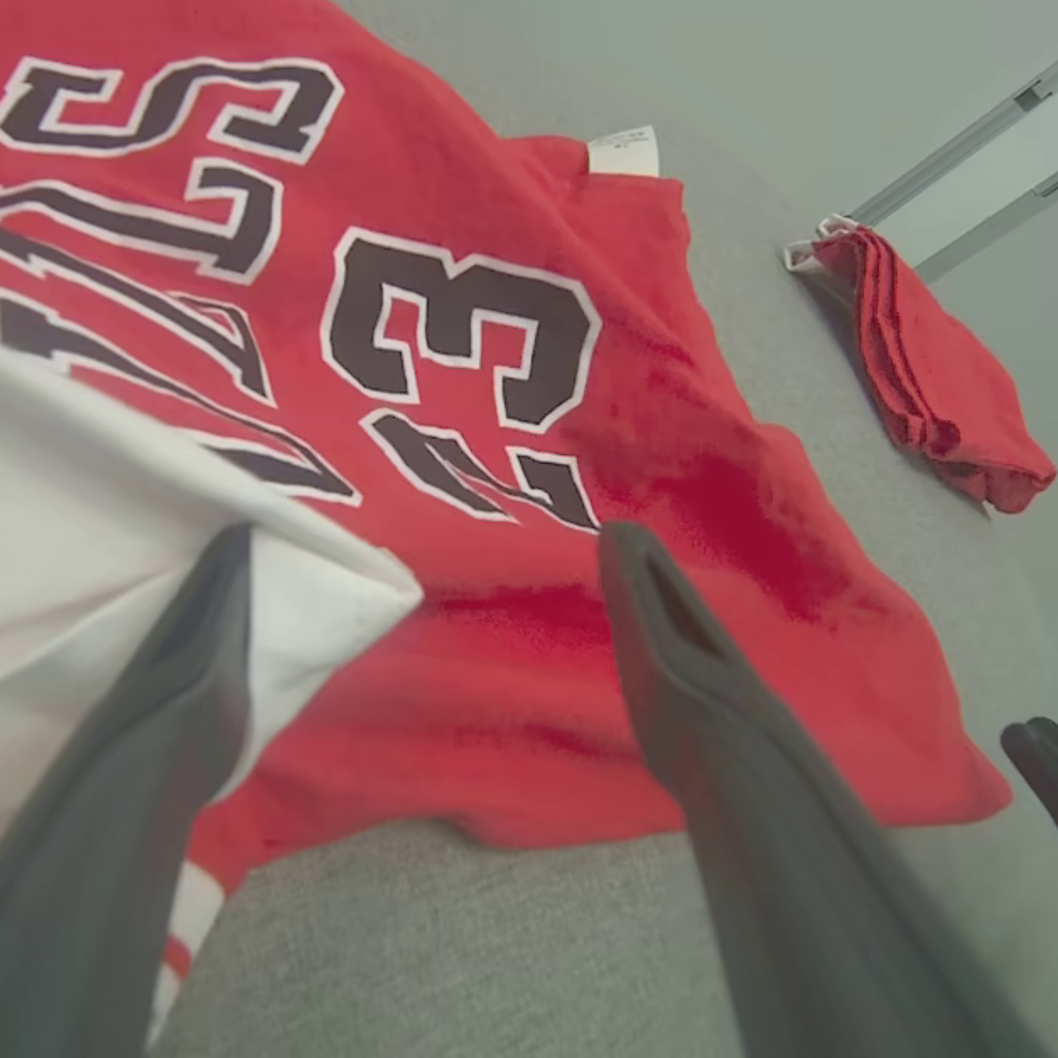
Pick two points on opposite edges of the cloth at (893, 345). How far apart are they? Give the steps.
True size ≈ 17.4 cm
Endpoints: (812, 258), (1035, 497)
Apparent size = √((1035 − 812)² + (497 − 258)²) = 327 px
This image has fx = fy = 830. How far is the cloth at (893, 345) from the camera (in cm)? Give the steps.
Distance from the camera = focal length × true size / apparent size = 830 × 17.4 / 327 = 44.2 cm
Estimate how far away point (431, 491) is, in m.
0.157
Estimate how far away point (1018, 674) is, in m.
0.384
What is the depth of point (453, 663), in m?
0.147
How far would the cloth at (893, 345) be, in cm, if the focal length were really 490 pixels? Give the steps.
Distance from the camera = focal length × true size / apparent size = 490 × 17.4 / 327 = 26.1 cm
